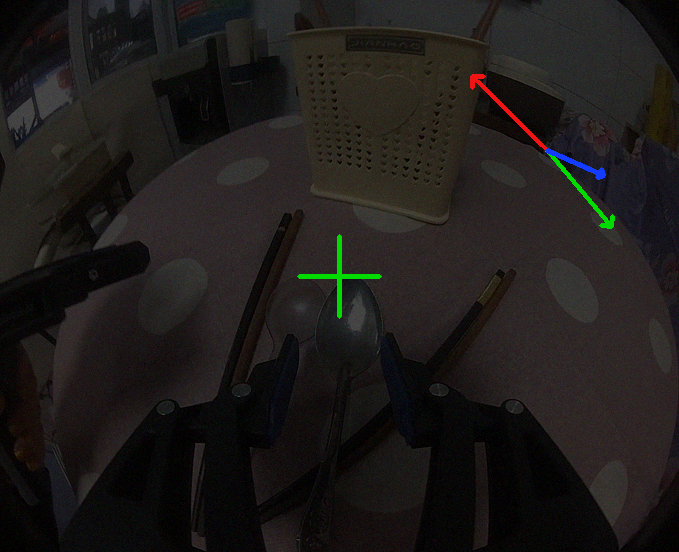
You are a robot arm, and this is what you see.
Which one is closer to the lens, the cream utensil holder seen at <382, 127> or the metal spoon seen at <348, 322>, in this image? metal spoon
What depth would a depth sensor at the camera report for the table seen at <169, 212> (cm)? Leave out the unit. 24.6
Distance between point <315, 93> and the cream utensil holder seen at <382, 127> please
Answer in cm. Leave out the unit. 5.8
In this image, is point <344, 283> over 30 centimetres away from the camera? no
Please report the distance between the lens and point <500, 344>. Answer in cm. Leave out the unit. 13.8
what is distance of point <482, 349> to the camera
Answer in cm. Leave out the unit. 13.7
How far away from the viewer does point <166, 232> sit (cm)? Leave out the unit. 22.1
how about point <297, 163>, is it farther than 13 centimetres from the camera yes
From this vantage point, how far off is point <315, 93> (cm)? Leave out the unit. 16.2
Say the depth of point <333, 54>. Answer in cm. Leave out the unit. 13.3
